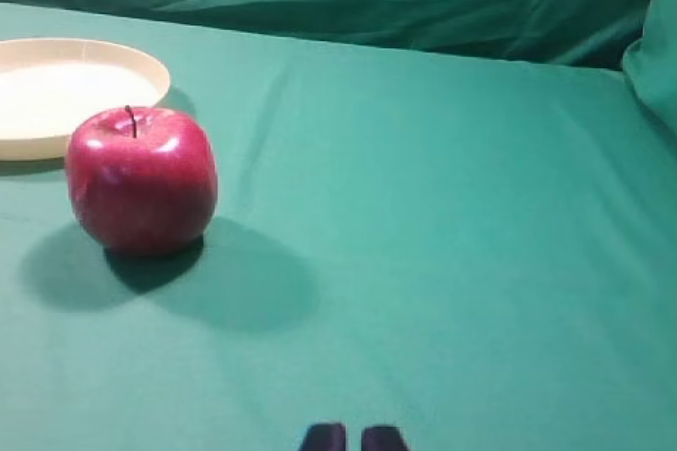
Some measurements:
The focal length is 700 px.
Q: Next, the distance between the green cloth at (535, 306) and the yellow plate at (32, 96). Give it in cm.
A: 40 cm
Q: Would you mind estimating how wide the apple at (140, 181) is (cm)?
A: 7 cm
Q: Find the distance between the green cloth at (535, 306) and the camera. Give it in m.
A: 0.37 m
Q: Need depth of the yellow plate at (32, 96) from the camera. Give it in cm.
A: 53 cm
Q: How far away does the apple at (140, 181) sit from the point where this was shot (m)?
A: 0.34 m
